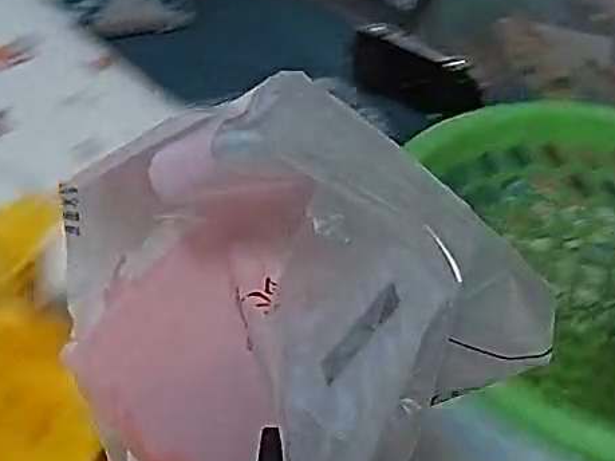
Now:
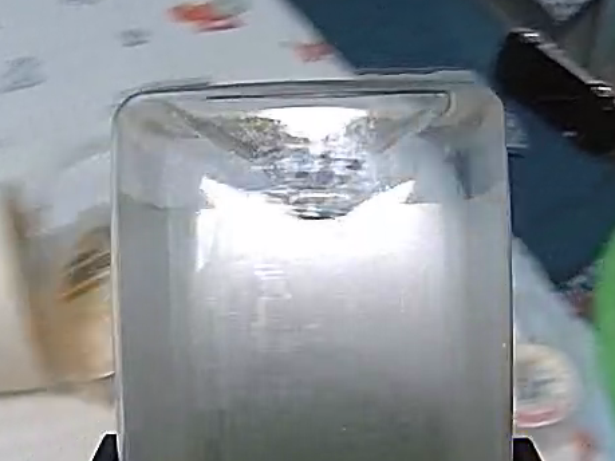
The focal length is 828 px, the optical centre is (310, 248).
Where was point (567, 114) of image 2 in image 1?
[428, 96]
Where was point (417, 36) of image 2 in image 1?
[274, 56]
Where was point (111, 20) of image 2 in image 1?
out of view
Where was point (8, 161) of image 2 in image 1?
out of view
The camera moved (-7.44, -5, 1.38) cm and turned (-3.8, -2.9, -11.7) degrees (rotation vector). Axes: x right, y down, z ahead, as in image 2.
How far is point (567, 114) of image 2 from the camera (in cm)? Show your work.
Same point in image 1: (428, 96)
Lens distortion: too large to triangulate
Depth by eye ≈ 92.2 cm
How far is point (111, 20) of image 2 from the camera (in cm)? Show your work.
Same point in image 1: out of view, so can't triangulate
Depth by eye ≈ 44.5 cm
